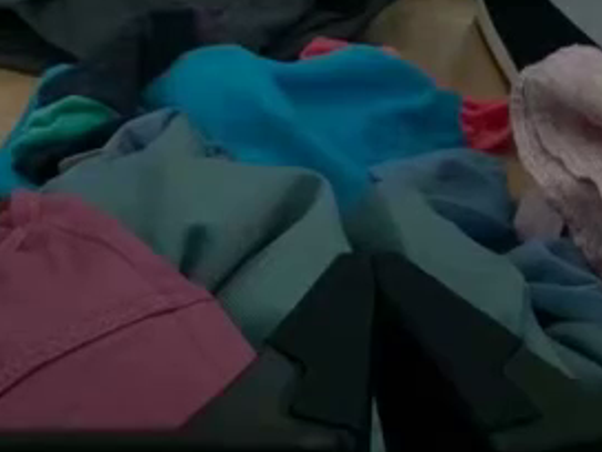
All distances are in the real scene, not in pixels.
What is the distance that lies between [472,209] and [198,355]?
202 millimetres

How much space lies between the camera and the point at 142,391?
0.433ft

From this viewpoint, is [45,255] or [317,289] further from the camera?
[45,255]

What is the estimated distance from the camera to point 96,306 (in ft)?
0.477

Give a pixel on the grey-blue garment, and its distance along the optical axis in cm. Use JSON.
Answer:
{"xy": [253, 238], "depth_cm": 16.7}

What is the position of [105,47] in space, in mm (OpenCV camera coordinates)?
(-105, -96, 378)

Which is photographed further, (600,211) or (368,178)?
(368,178)

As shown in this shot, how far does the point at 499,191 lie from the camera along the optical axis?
32.6 centimetres

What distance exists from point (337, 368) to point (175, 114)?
0.780 feet

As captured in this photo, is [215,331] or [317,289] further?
[215,331]

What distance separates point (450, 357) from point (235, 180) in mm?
114

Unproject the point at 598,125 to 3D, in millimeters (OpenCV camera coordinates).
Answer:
(115, -39, 275)

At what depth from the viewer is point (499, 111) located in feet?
1.489

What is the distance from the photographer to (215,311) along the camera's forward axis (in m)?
0.146

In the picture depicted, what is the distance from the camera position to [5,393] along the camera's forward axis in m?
0.131

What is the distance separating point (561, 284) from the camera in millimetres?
252

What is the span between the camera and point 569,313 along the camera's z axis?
243mm

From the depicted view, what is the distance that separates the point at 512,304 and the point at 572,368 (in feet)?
0.090
